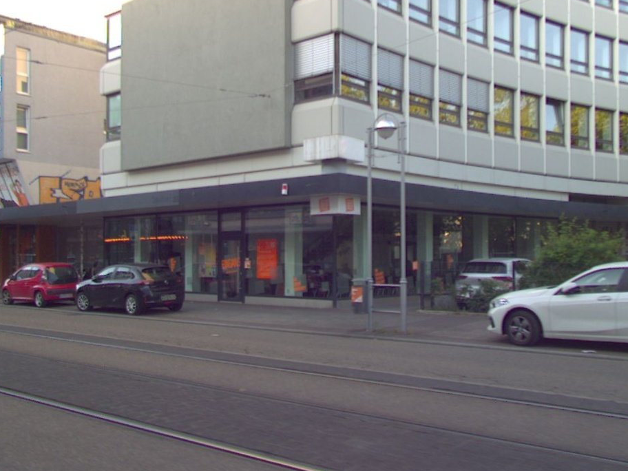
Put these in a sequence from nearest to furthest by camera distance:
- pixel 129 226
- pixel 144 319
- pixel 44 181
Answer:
pixel 144 319, pixel 129 226, pixel 44 181

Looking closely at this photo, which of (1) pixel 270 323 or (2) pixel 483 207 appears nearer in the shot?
(1) pixel 270 323

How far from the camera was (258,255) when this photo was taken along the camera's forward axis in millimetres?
27168

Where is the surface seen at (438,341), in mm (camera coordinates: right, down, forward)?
(2362, 1976, 13235)

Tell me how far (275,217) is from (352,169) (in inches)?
294

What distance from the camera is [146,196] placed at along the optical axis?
26214mm

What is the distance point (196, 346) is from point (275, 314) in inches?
284

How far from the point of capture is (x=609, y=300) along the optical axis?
11376 millimetres

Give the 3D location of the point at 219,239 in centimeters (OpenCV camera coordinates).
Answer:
(-395, 15, 2832)

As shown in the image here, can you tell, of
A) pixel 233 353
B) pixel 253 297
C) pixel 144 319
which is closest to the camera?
pixel 233 353

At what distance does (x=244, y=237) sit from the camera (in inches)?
892

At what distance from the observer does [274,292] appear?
26.8 meters

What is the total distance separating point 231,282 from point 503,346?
16.6m

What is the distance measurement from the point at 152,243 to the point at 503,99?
51.2 feet

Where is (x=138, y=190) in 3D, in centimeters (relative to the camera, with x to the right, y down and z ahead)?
(-685, -171, 2646)

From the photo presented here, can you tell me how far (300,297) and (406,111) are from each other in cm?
698

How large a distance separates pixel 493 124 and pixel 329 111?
8.95m

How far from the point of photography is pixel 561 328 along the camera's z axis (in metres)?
11.9

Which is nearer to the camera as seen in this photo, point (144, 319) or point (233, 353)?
point (233, 353)

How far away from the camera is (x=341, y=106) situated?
20370 mm

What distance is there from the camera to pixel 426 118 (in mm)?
24367

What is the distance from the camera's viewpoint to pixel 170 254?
2943cm

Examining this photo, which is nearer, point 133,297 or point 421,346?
point 421,346
